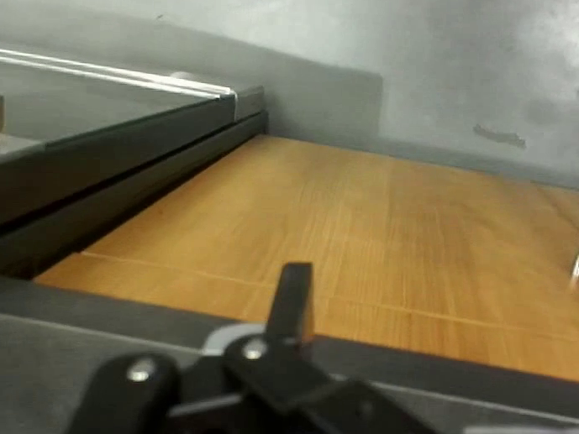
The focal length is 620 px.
1. I want to know how far point (88, 221) is from the camera.
484 millimeters
2. Point (431, 217) and point (58, 336): distance?
455 millimeters
3. how far is it point (114, 93) to point (88, 221)
254 millimeters
4. Any idea how far point (73, 136) is from point (388, 128)?
695 millimeters
5. Guess how far point (58, 336) is from the lens.
307 millimeters
